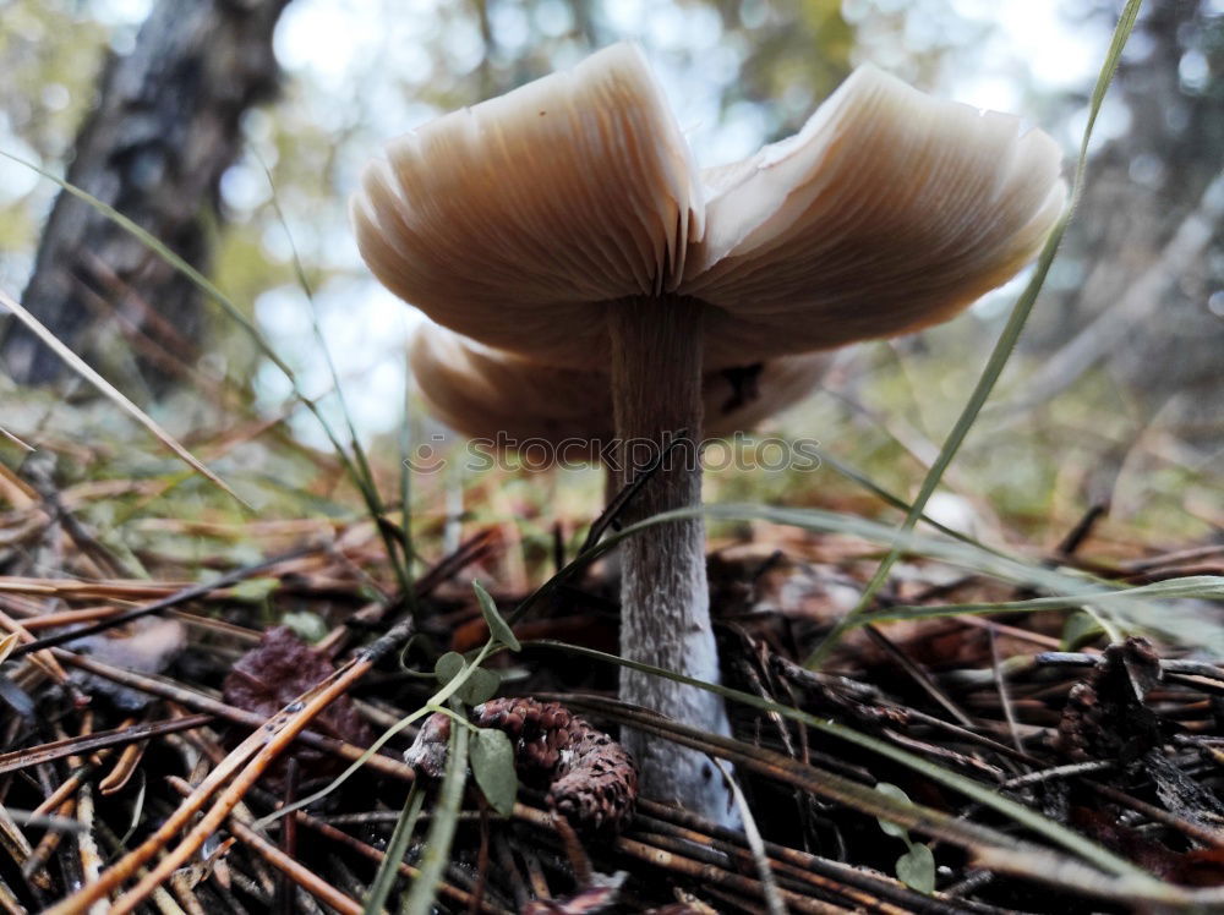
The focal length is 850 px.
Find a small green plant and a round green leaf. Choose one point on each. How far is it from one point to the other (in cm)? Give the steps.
Small green plant: pixel (917, 853), depth ≈ 8.6 cm
Round green leaf: pixel (495, 768), depth ≈ 8.6 cm
Offset in the image plane ≈ 4.4 cm
Depth offset = 8.6 - 8.6 = 0.0 cm
Straight-line distance = √(offset in the image plane² + depth offset²) = √(4.4² + 0.0²) = 4.4 cm
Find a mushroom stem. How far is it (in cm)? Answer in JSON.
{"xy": [670, 546], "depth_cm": 12.3}
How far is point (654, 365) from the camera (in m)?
0.130
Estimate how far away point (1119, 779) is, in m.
0.096
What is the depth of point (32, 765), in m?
0.097
